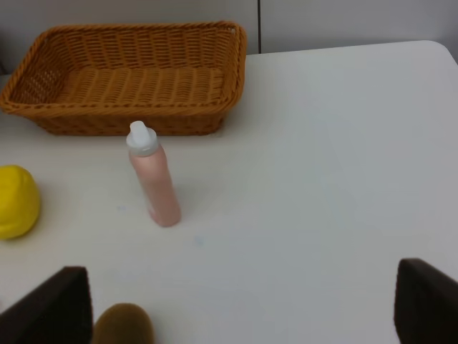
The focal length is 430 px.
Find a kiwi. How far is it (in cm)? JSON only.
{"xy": [123, 324], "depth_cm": 35.1}
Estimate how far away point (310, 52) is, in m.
0.662
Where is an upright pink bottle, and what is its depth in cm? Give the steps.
Location: (154, 175)
Edges: (138, 179), (167, 168)
Size in pixels = √((167 − 138)² + (179 − 168)²) = 31 px
Actual size ≈ 2.9 cm
Depth = focal length × actual size / size in pixels = 430 × 2.9 / 31 = 40.2 cm
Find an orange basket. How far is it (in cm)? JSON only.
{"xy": [28, 107], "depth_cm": 52.7}
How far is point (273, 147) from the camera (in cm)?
52.9
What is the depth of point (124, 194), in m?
0.500
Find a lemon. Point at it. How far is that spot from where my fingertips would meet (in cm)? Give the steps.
Where the fingertips would meet: pixel (244, 285), depth ≈ 12.0 cm
Lemon: pixel (16, 201), depth ≈ 43.6 cm
Ahead = object depth − fingertip depth = 43.6 − 12.0 = 31.6 cm
Right of the fingertips ≈ -21.7 cm
Down from the fingertips ≈ -0.5 cm
Distance = √(ahead² + right² + down²) = √(31.6² + (-21.7)² + (-0.5)²) = 38.3 cm
